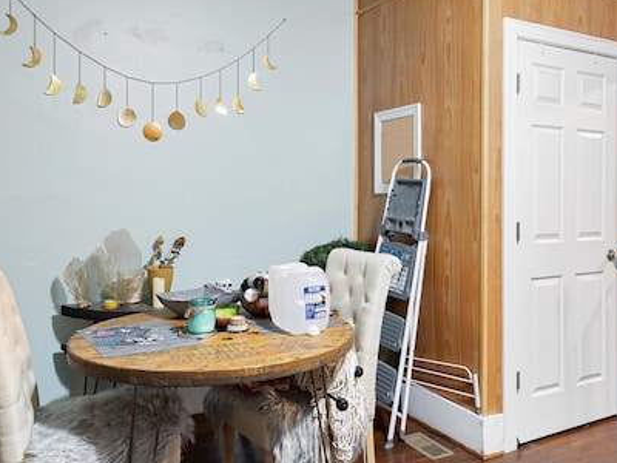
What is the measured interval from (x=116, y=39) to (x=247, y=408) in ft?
6.57

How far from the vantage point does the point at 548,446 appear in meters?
2.85

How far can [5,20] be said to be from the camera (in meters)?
2.94

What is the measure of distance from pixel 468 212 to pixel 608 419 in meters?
1.45

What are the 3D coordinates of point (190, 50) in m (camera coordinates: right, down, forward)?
(-0.63, -0.98, 3.30)

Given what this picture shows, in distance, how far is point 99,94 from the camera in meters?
3.13

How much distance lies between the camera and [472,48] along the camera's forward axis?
2.81 metres

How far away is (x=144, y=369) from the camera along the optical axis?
172cm

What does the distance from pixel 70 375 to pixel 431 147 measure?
85.9 inches

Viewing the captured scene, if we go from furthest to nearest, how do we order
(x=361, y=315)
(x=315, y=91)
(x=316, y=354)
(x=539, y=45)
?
(x=315, y=91), (x=539, y=45), (x=361, y=315), (x=316, y=354)

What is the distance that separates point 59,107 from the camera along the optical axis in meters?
3.06

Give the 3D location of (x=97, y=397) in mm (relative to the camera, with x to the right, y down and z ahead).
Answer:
(-727, 578, 2174)

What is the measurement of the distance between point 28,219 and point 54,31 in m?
0.92

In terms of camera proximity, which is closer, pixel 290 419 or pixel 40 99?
pixel 290 419

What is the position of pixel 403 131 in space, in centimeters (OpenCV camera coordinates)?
(54, -56, 333)

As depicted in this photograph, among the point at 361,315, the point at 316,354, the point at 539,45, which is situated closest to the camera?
the point at 316,354

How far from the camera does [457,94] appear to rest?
2925 mm

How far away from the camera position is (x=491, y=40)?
2743 millimetres

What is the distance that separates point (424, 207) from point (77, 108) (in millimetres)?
1801

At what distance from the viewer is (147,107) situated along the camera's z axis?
3236 millimetres

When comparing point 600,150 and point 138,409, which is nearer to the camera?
point 138,409

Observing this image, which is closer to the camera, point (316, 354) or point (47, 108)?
point (316, 354)

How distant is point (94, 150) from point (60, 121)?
0.20 meters
